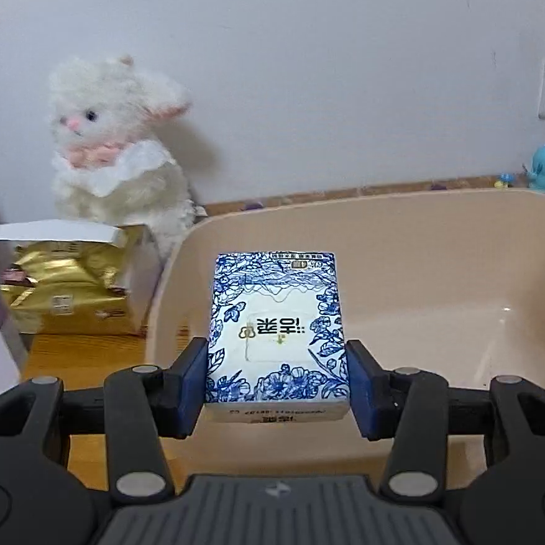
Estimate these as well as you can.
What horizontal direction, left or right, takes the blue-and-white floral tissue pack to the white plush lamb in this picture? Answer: Left
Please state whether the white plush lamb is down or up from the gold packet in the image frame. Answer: Up
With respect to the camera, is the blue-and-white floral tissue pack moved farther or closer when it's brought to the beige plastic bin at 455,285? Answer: Farther
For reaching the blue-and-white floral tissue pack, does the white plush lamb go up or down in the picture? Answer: Down
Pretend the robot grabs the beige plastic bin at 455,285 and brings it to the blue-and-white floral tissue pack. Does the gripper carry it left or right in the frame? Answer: Left
